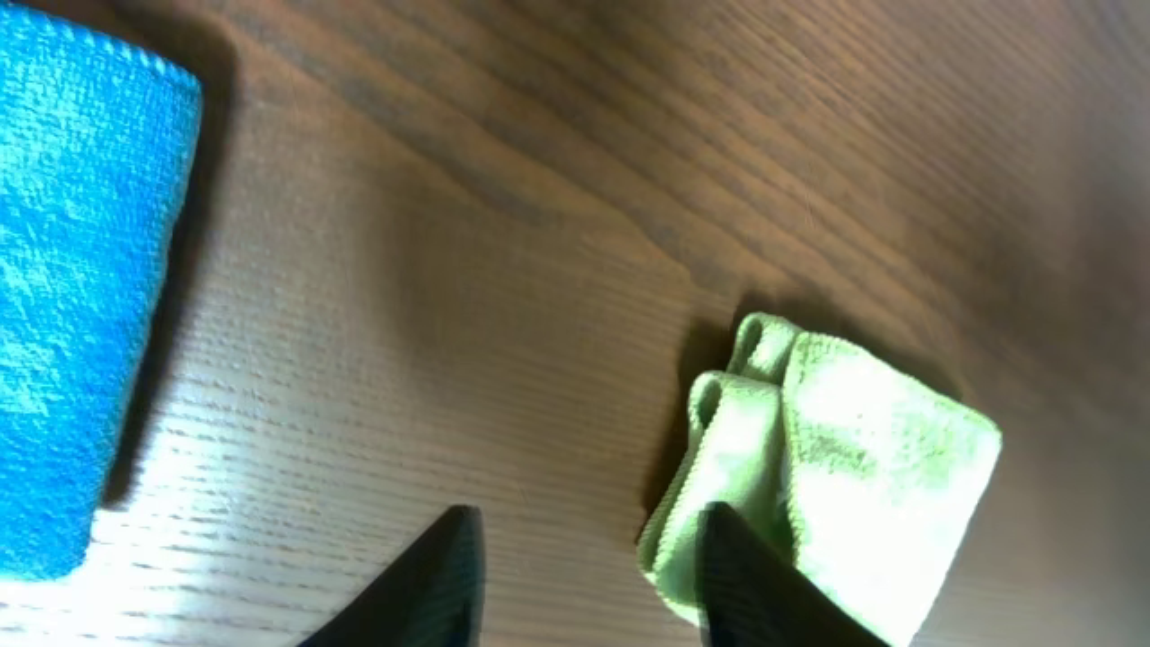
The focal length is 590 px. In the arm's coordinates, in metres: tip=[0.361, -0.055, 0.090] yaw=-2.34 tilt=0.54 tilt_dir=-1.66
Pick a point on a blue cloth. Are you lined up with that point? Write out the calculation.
Blue cloth: at (97, 99)
Going straight down, the gripper lands at: (442, 391)
Gap right in the image ≈ -0.074 m
Gap up in the image ≈ 0.074 m
Image right, in the arm's axes = (cos(yaw), sin(yaw)) = (cos(-2.34), sin(-2.34)) = (-0.696, -0.718)
Image up, in the arm's axes = (-sin(yaw), cos(yaw)) = (0.718, -0.696)
Move = gap right * image right + gap up * image up = -0.074 * (-0.696, -0.718) + 0.074 * (0.718, -0.696) = (0.105, 0.002) m
New position = tip + move = (0.361, -0.055) + (0.105, 0.002) = (0.466, -0.053) m
Length of the move = sqrt(0.105^2 + 0.002^2) = 0.105 m
Lined up (within 0.02 m)? 0.105 >= 0.02, so no
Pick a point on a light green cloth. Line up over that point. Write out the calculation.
Light green cloth: at (849, 459)
Going straight down, the gripper lands at: (442, 391)
Gap right in the image ≈ 0.133 m
Gap up in the image ≈ -0.026 m
Image right, in the arm's axes = (cos(yaw), sin(yaw)) = (cos(-2.34), sin(-2.34)) = (-0.696, -0.718)
Image up, in the arm's axes = (-sin(yaw), cos(yaw)) = (0.718, -0.696)
Move = gap right * image right + gap up * image up = 0.133 * (-0.696, -0.718) + (-0.026) * (0.718, -0.696) = (-0.111, -0.077) m
New position = tip + move = (0.361, -0.055) + (-0.111, -0.077) = (0.250, -0.132) m
Length of the move = sqrt((-0.111)^2 + (-0.077)^2) = 0.135 m
Lined up before the move (within 0.02 m)? 0.135 >= 0.02, so no
